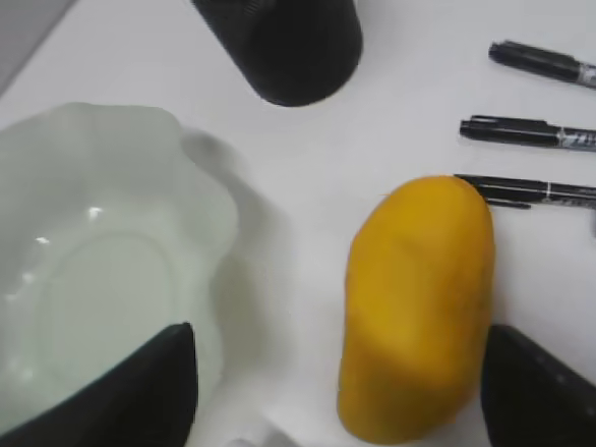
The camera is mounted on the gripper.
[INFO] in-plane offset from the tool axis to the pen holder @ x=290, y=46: Left by 0.9 inches, then up by 2.7 inches
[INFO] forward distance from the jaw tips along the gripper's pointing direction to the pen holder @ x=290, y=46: 7.0 inches
